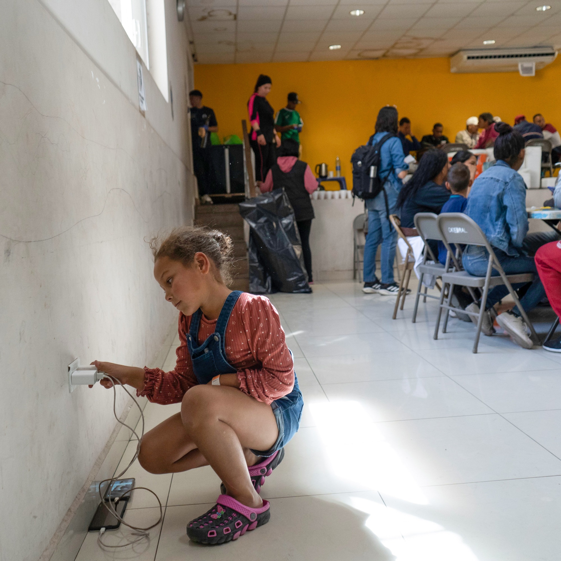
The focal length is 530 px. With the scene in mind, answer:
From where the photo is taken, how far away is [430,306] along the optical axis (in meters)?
4.13

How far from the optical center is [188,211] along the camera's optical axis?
564 cm

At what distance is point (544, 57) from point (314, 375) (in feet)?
27.9

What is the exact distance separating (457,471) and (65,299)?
1.15 metres

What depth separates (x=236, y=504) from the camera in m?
1.23

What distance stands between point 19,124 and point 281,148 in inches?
230

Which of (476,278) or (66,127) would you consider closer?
(66,127)

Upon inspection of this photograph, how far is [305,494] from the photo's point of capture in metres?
1.43

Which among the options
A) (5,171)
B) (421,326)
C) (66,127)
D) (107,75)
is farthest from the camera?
(421,326)

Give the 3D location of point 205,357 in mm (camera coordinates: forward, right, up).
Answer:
(1293, -185, -190)

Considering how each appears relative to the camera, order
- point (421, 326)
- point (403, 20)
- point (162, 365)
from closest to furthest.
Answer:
point (162, 365) < point (421, 326) < point (403, 20)

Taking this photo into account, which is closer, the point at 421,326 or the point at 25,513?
the point at 25,513

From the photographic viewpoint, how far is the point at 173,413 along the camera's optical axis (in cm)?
206

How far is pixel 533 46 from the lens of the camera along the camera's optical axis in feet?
28.3

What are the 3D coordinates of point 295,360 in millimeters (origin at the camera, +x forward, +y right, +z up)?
(2781, 79, -422)

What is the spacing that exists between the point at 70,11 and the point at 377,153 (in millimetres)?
3623

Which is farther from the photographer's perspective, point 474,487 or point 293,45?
point 293,45

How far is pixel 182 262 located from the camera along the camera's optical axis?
1.24 meters

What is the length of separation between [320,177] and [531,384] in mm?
5602

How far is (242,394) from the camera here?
4.06 ft

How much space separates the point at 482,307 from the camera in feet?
8.88

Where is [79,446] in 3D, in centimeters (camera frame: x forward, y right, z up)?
(125, -48, -40)

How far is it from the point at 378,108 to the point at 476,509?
8.70m
